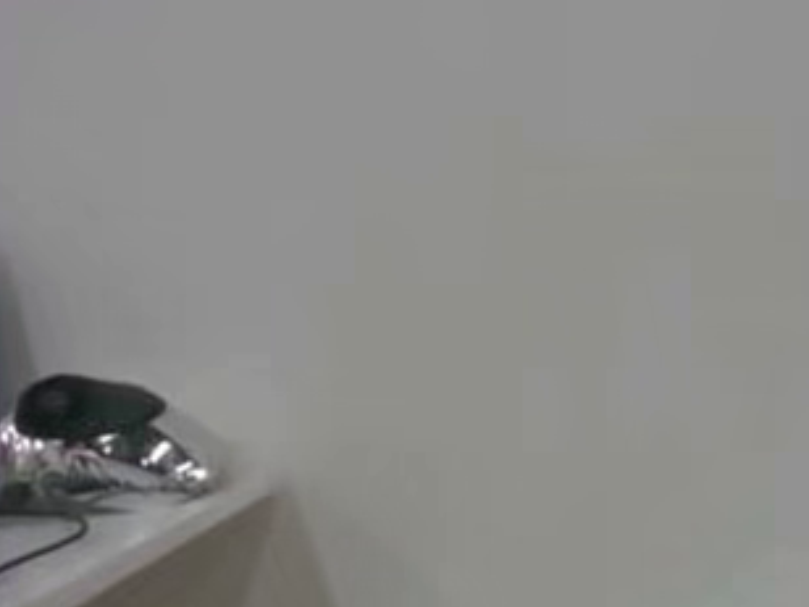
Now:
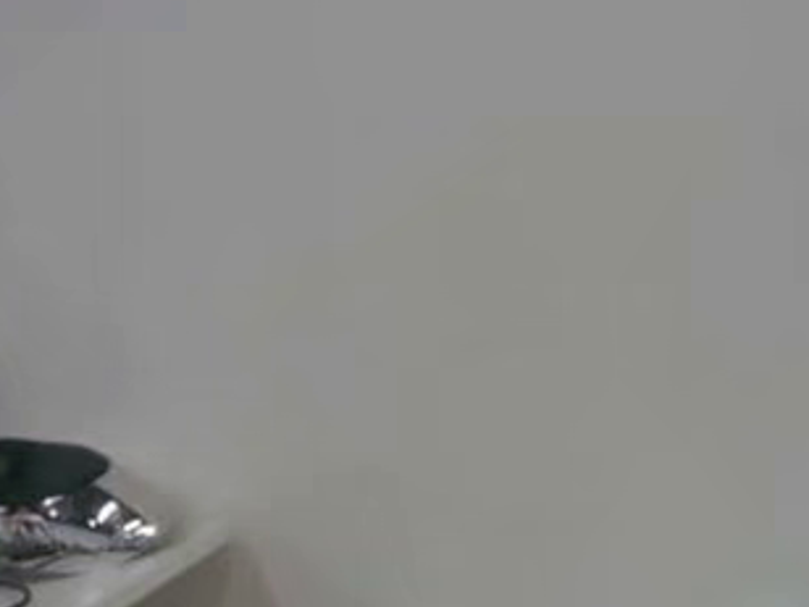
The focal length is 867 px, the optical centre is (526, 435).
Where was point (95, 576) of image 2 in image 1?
[147, 514]
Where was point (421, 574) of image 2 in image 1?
[462, 535]
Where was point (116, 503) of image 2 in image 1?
[170, 443]
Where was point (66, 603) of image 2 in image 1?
[120, 537]
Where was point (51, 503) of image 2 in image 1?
[106, 440]
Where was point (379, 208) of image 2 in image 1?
[445, 170]
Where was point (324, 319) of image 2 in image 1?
[383, 276]
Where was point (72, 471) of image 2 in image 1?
[128, 411]
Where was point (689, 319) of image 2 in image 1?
[748, 299]
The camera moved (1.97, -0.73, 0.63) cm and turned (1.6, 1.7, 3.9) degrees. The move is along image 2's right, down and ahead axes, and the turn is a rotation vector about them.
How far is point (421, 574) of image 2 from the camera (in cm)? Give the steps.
Same point in image 1: (462, 535)
Lens distortion: small
Corrected for the turn = (462, 535) rotated by (-1.6, -1.7, -3.9) degrees = (444, 565)
Parallax in x = 444 - 421 = 23 px
Pixels from centre = 444 - 526 = -82 px
Depth = (focal length * move right - pixels from centre * move ahead) / parallax = (867 * 1.97 - (-82) * 0.63) / 23 = (1707.99 - (-51.66)) / 23 = 1759.65 / 23 = 76.5 cm
